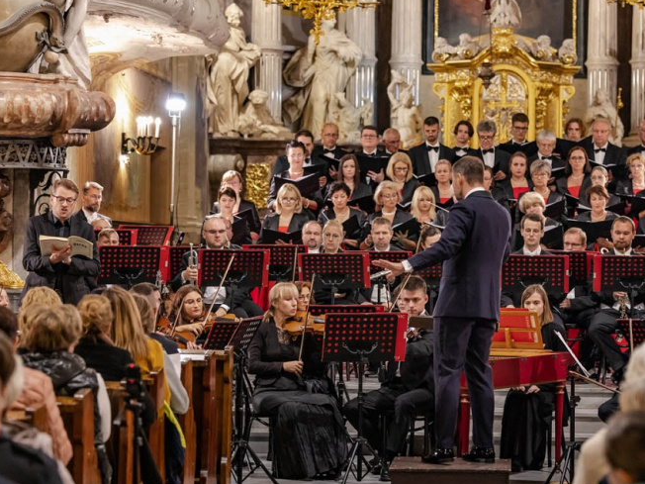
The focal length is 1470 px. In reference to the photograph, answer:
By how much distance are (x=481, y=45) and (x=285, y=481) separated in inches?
482

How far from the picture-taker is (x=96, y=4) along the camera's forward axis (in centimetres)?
1374

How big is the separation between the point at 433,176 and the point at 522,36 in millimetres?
6017

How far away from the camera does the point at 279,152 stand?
2074 centimetres

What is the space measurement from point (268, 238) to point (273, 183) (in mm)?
1931

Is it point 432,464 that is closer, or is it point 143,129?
point 432,464

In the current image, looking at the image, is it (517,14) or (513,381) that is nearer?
(513,381)

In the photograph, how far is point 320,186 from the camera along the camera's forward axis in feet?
51.0

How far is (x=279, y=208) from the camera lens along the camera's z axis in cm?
1390

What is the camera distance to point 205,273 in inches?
458

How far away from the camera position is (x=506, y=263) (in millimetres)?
11859

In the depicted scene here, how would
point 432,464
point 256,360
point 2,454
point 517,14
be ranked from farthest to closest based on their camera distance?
point 517,14 > point 256,360 > point 432,464 > point 2,454

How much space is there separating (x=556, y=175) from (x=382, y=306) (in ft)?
18.8

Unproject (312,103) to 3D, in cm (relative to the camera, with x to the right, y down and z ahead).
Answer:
(-15, -200, 2127)

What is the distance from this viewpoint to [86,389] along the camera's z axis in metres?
5.92

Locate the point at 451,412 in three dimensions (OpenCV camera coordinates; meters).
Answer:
(0.75, 0.99, 8.50)

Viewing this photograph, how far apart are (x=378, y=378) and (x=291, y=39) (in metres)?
10.9

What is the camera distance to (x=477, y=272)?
8.49 metres

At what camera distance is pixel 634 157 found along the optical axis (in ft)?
51.8

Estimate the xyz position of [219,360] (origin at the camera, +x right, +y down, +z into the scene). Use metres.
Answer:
(-0.64, 0.73, 9.12)

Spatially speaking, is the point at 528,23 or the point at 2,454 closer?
the point at 2,454

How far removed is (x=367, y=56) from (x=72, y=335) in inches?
628

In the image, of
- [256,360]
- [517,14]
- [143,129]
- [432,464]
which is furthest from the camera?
[517,14]
